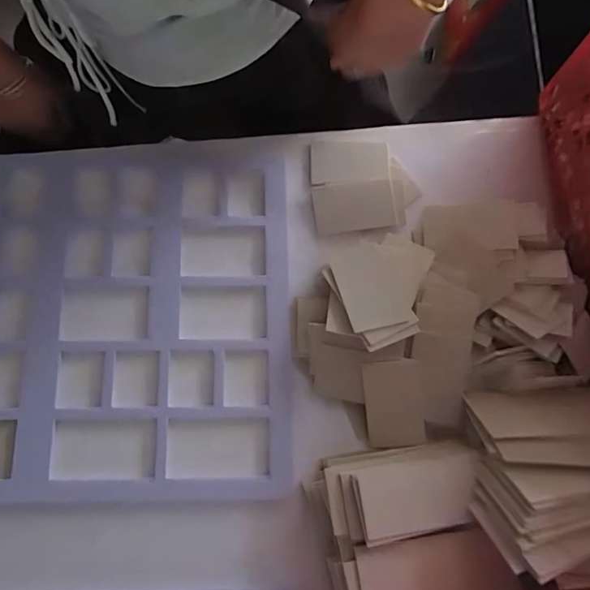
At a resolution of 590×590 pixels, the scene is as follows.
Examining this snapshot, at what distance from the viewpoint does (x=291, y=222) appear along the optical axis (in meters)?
0.494

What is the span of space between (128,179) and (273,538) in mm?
390

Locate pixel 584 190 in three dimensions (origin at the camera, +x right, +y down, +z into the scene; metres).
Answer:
(0.288, -0.110, 0.485)

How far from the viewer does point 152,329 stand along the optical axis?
46.1 cm

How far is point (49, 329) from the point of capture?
0.444 m

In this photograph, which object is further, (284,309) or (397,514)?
(284,309)

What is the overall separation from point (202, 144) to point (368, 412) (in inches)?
12.95

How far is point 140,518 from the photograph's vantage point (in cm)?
46.1

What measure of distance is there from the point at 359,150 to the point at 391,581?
41.3 centimetres

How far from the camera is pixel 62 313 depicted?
448mm

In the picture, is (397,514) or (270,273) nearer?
(397,514)

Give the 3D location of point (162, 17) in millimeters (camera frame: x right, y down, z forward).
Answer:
(-105, -222, 325)

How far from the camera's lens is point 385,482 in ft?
1.459

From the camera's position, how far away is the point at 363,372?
0.469 m

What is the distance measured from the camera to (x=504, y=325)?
0.479 m

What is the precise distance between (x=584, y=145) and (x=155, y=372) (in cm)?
48.8

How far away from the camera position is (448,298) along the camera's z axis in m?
0.474

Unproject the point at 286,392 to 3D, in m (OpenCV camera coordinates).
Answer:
(-0.013, 0.094, 0.476)

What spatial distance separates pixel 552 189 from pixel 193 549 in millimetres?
532

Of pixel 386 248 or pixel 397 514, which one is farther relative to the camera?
pixel 386 248

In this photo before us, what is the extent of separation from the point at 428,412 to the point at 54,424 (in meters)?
0.366
